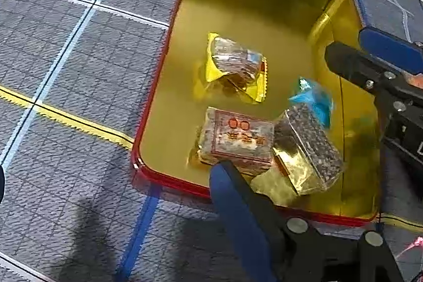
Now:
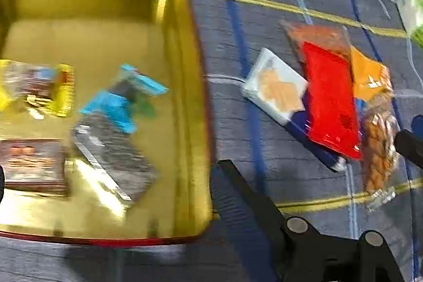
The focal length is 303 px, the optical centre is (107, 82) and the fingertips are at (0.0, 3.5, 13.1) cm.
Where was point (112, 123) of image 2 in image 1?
[315, 116]
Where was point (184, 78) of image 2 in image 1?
[342, 94]
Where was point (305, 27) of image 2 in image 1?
[419, 77]
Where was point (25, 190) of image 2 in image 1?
[235, 163]
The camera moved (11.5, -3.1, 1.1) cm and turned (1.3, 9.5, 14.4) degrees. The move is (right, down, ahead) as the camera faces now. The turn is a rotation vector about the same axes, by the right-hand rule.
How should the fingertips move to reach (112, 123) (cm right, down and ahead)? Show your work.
In image 1: (315, 116)
Lens distortion: too large to triangulate
Estimated depth ≈ 18.7 cm
Right of the camera = (x − centre x) × depth / focal length = (112 − 107) × 18.7 / 303 = 0.3 cm
Down from the camera = (y − centre y) × depth / focal length = (123 − 82) × 18.7 / 303 = 2.5 cm
From the fingertips = (right, down, depth) − fingertips = (0.3, 2.5, 18.7) − (0.0, 3.5, 13.1) = (0.3, -1.0, 5.6) cm
Between the fingers? no
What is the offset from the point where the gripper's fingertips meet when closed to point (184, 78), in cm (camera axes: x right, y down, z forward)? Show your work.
In image 1: (342, 94)
Lens distortion: too large to triangulate
Estimated depth ≈ 23.1 cm
Right of the camera = (x − centre x) × depth / focal length = (184 − 107) × 23.1 / 303 = 5.9 cm
Down from the camera = (y − centre y) × depth / focal length = (78 − 82) × 23.1 / 303 = -0.3 cm
From the fingertips = (right, down, depth) − fingertips = (5.9, -0.3, 23.1) − (0.0, 3.5, 13.1) = (5.9, -3.8, 10.0) cm
Between the fingers? no
